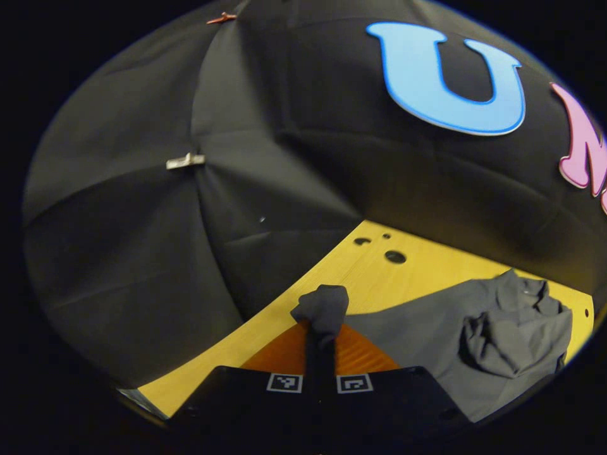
I'd like the distance from the camera to the spot at pixel (290, 379). I need it in centimeters. Digits only.
6.7

I'd like the distance from the camera to the spot at pixel (367, 201). I need it in centimeters. Digits only.
52.8

I'd like the distance from the camera to the spot at pixel (155, 278). I need it in centimeters. Digits only.
43.7

